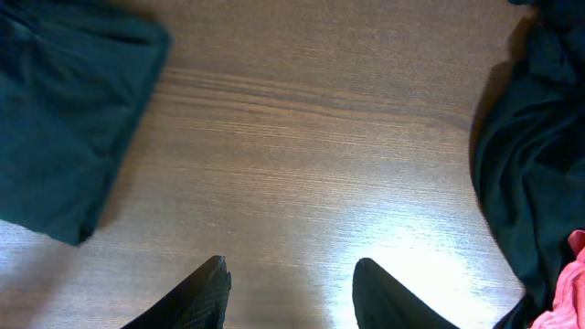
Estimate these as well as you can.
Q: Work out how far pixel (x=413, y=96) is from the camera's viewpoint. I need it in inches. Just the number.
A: 13
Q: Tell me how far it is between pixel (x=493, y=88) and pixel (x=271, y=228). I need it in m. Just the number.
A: 0.30
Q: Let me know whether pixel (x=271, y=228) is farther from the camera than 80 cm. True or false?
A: False
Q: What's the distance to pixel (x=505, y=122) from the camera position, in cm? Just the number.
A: 32
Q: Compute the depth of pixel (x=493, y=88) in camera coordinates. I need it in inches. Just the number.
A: 13
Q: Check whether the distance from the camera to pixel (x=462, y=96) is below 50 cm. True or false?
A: True
